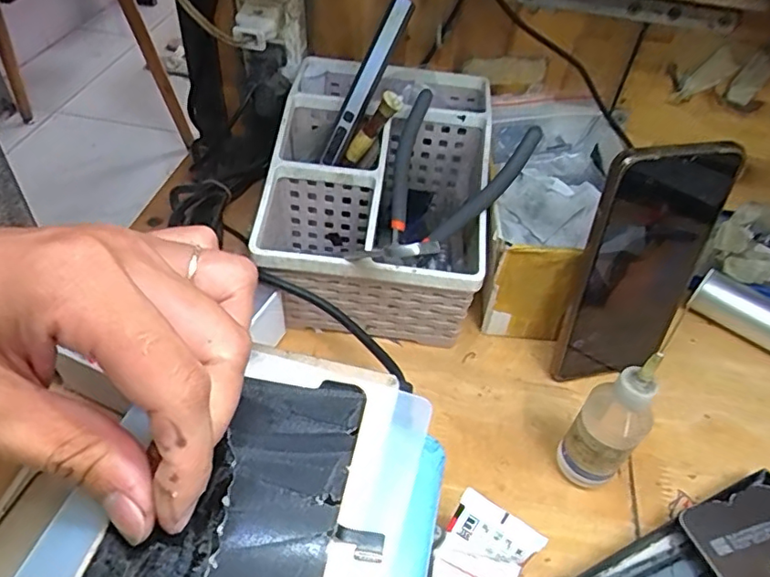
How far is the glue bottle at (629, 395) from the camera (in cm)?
30.6
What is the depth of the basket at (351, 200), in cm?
43.8
